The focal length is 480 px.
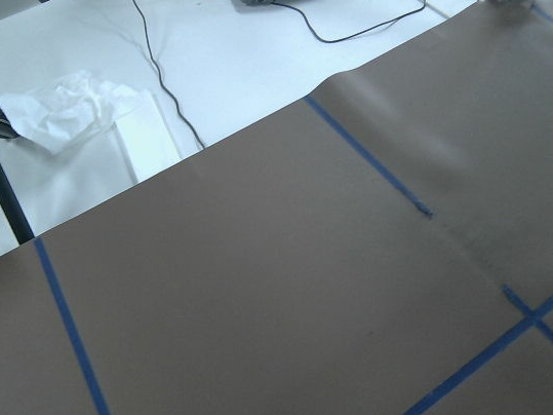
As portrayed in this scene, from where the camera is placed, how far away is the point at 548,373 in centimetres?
45.4

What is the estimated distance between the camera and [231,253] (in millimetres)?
544

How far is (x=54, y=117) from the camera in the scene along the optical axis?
2.610 feet

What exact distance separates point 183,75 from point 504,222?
59.5 centimetres

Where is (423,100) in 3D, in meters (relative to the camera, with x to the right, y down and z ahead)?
(0.201, -0.147, 0.657)

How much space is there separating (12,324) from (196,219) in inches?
8.96

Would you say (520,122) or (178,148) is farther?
(178,148)

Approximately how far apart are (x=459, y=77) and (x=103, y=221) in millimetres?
520

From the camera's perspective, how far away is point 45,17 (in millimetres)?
995

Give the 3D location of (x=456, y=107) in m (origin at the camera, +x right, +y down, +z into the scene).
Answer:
(0.242, -0.135, 0.647)

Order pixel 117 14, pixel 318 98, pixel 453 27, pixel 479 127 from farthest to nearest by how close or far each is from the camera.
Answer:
pixel 117 14
pixel 453 27
pixel 318 98
pixel 479 127

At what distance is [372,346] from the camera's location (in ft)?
1.563

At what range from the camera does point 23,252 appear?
56.0 centimetres

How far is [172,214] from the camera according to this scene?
57.7cm

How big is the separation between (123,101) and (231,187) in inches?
13.87

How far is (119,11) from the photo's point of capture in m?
0.990

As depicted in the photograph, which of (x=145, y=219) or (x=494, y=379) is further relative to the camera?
(x=145, y=219)

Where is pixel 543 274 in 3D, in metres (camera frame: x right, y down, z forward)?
(0.280, 0.071, 0.508)

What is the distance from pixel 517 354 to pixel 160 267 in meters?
0.377

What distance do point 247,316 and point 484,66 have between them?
49.3 centimetres

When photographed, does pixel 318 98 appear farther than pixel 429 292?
Yes

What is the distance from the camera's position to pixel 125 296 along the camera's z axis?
0.522m

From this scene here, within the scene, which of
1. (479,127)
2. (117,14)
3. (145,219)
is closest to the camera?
(145,219)
